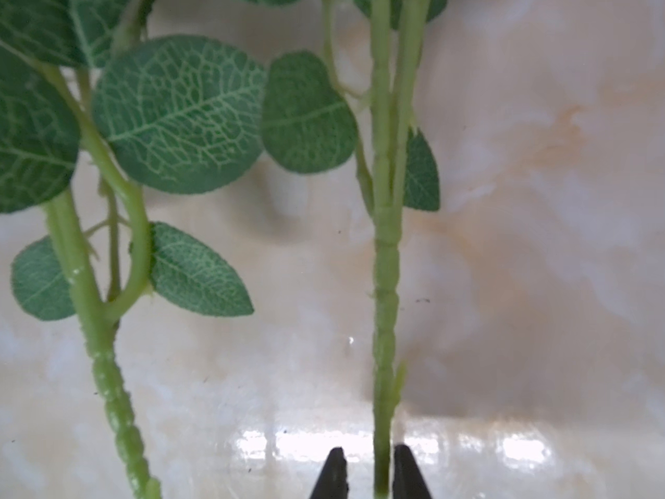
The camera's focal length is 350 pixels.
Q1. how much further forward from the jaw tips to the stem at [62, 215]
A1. approximately 0.5 cm

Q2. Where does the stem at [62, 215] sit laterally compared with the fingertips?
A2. left by 6.3 cm

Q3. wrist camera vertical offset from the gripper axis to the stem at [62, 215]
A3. up by 6.6 cm

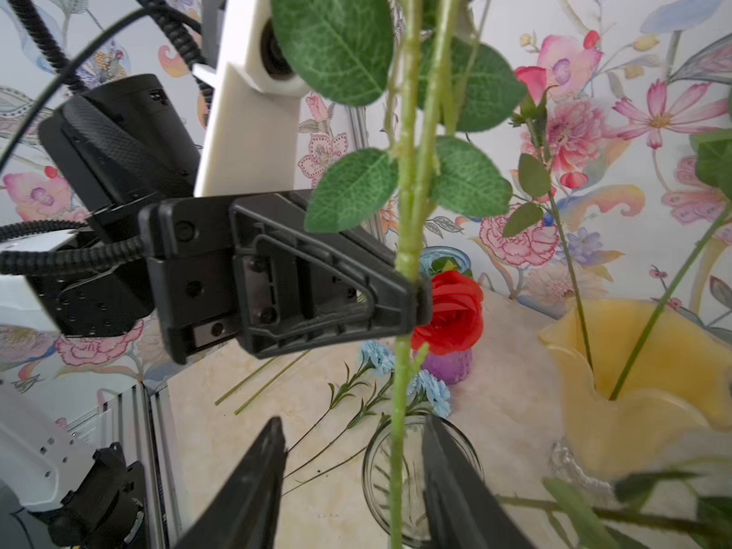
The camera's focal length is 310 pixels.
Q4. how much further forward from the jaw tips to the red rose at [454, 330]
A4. approximately 16.2 cm

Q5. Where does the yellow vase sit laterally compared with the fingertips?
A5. right by 25.6 cm

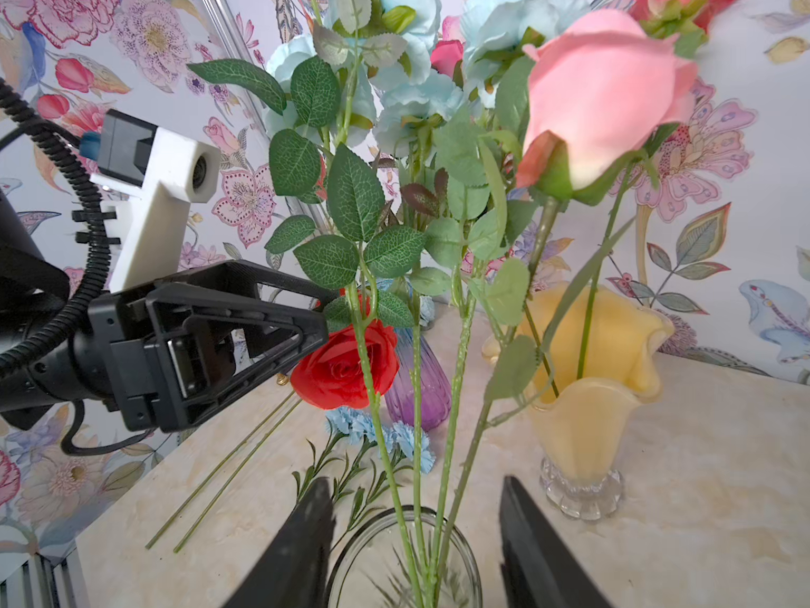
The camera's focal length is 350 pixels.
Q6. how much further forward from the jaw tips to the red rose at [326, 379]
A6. approximately 13.5 cm

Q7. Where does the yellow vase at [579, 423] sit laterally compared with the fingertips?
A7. right by 13.6 cm

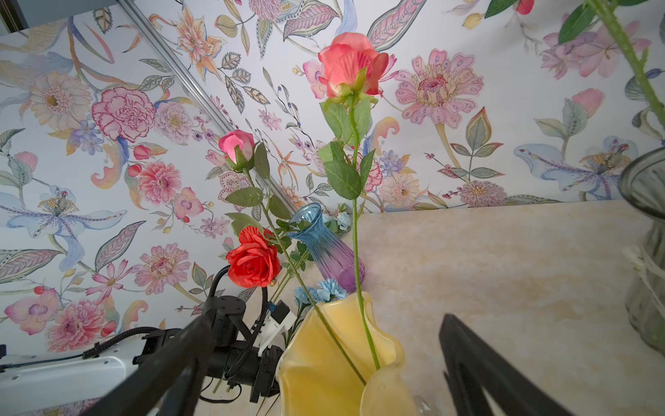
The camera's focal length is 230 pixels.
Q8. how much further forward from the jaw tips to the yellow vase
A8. approximately 9.1 cm

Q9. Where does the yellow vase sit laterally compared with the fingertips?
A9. left by 0.4 cm

